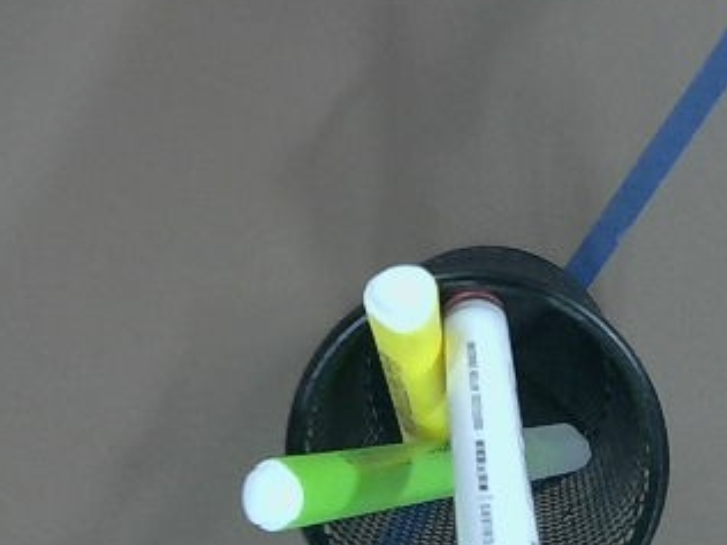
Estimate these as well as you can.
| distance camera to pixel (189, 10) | 344 millimeters |
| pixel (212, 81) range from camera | 346 millimeters |
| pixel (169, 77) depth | 348 millimeters |
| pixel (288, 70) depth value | 342 millimeters |
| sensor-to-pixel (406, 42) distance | 335 millimeters |
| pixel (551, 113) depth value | 332 millimeters |
